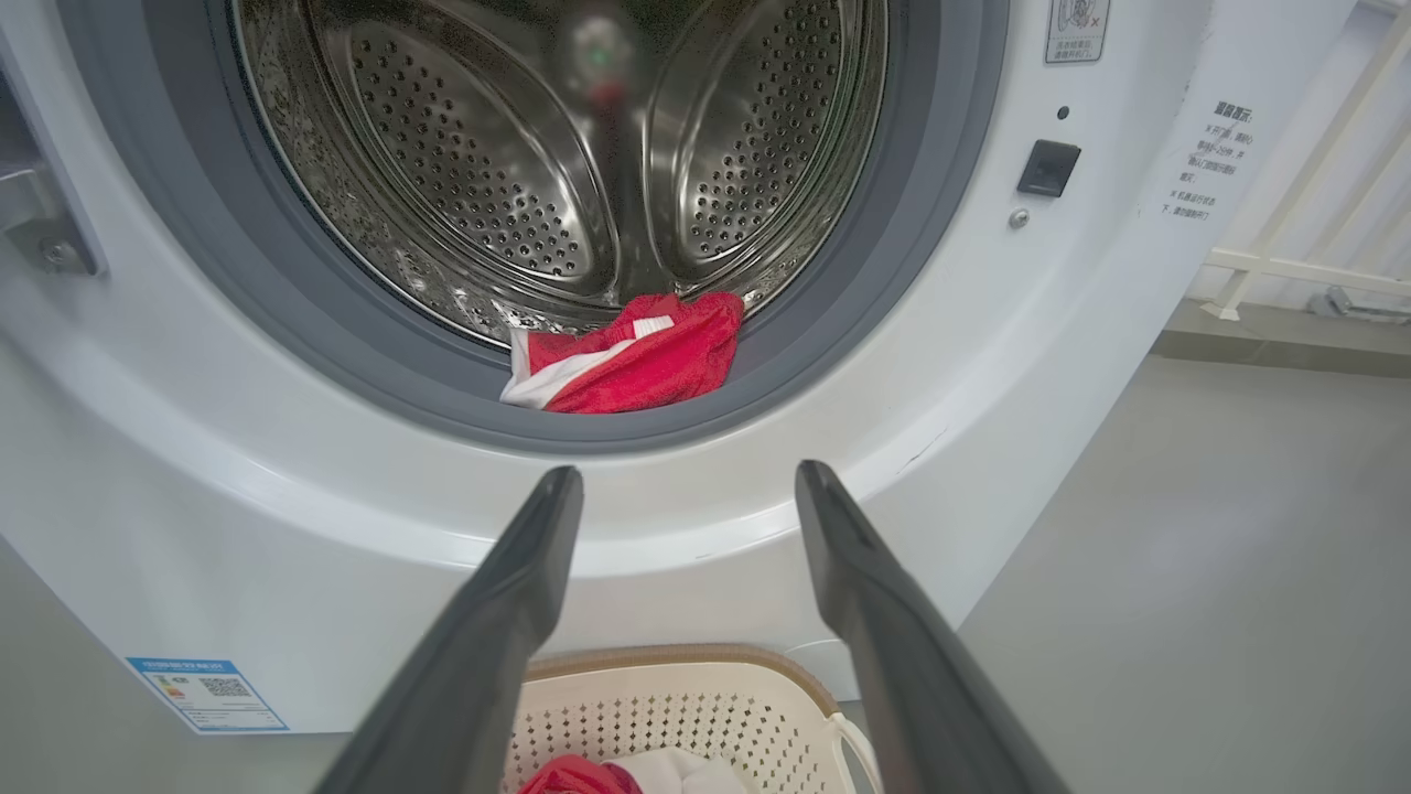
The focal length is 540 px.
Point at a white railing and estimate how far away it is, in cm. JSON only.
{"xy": [1251, 263], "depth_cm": 129.6}
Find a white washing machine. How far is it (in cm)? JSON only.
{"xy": [271, 461], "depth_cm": 26.0}
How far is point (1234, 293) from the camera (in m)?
1.341
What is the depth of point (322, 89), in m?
0.459
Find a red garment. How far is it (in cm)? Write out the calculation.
Position in the image: (648, 362)
Opposite edges: (511, 367), (736, 342)
Apparent size = sqrt((736 - 511)^2 + (367 - 342)^2) = 226 px
Real size: about 12.1 cm
Depth = focal length * real size / apparent size = 540 * 12.1 / 226 = 28.9 cm
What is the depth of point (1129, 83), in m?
0.207
